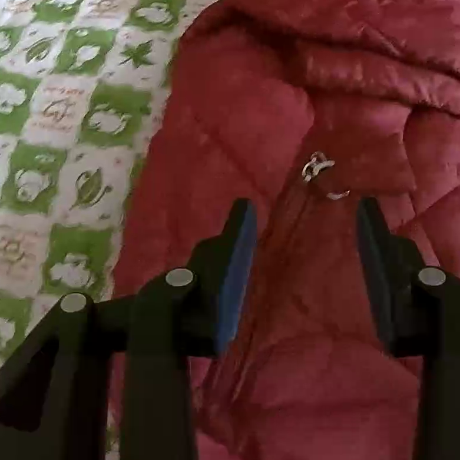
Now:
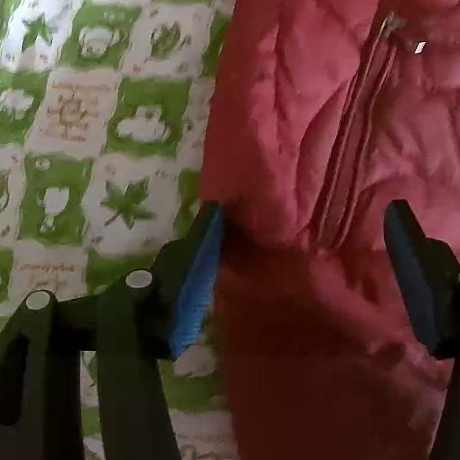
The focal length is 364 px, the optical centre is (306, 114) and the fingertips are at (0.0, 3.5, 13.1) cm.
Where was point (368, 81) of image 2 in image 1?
[276, 241]
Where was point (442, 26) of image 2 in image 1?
[374, 165]
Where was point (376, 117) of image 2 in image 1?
[279, 281]
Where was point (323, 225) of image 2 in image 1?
[214, 386]
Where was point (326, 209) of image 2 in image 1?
[218, 373]
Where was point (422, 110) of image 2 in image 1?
[337, 265]
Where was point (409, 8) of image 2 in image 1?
[339, 144]
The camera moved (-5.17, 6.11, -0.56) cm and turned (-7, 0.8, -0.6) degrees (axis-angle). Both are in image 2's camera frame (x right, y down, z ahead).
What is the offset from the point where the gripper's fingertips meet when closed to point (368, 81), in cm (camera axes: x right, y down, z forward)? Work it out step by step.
Same point in image 1: (276, 241)
Lens distortion: small
Without the rotation = (276, 241) rotated by (7, -0.8, 0.6) degrees = (271, 193)
Shift in y = 193 - 81 = 112 px
Pixels from centre = 193 - 114 = 79 px
Depth = (focal length × move down - pixels from centre × move ahead) / shift = (364 × 6.11 - 79 × (-0.56)) / 112 = (2224.04 - (-44.24)) / 112 = 2268.28 / 112 = 20.3 cm
Right of the camera = (x - centre x) × depth / focal length = (368 - 306) × 20.3 / 364 = 3.5 cm
Down from the camera = (y - centre y) × depth / focal length = (81 - 114) × 20.3 / 364 = -1.8 cm
From the fingertips = (right, down, depth) - fingertips = (3.5, -1.8, 20.3) - (0.0, 3.5, 13.1) = (3.5, -5.3, 7.2) cm
Between the fingers? no
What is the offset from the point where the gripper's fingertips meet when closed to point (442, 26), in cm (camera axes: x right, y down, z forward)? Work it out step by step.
Same point in image 1: (374, 165)
Lens distortion: large, but it mostly cancels out here
Without the rotation = (374, 165) rotated by (7, -0.8, 0.6) degrees = (368, 121)
Shift in y = 121 - 26 = 95 px
Pixels from centre = 121 - 114 = 7 px
Depth = (focal length × move down - pixels from centre × move ahead) / shift = (364 × 6.11 - 7 × (-0.56)) / 95 = (2224.04 - (-3.92)) / 95 = 2227.96 / 95 = 23.5 cm
Right of the camera ≈ 9.4 cm
Down from the camera ≈ -6.1 cm
From the fingertips = (right, down, depth) - fingertips = (9.4, -6.1, 23.5) - (0.0, 3.5, 13.1) = (9.4, -9.6, 10.4) cm
Between the fingers? no
